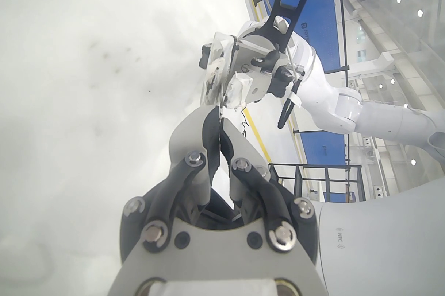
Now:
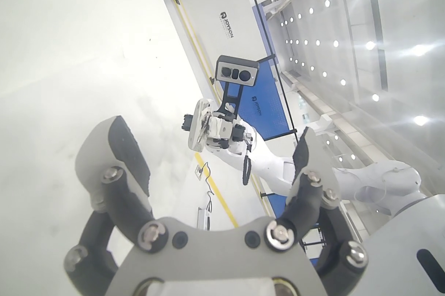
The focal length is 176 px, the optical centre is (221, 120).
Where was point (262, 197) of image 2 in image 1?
[295, 133]
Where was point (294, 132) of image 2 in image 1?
[345, 69]
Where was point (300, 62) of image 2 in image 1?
out of view
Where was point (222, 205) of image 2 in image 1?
[255, 136]
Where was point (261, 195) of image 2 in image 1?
[294, 131]
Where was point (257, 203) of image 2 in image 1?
[288, 139]
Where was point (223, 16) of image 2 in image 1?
out of view
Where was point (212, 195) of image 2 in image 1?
[246, 125]
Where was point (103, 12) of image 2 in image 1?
out of view
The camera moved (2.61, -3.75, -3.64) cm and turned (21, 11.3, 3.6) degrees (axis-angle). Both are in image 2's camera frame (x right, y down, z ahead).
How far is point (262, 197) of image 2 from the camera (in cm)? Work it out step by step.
Same point in image 1: (295, 133)
Lens distortion: small
Corrected for the turn = (295, 133) rotated by (-21, -11.3, -3.6) degrees = (264, 196)
Disparity in x = 264 − 262 = 2 px, too small to triangulate
Depth ≈ 393.7 cm
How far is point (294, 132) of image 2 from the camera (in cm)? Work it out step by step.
Same point in image 1: (345, 69)
Lens distortion: small
Corrected for the turn = (345, 69) rotated by (-21, -11.3, -3.6) degrees = (294, 131)
Disparity in y = 131 − 132 = -1 px, too small to triangulate
Depth ≈ 327.9 cm
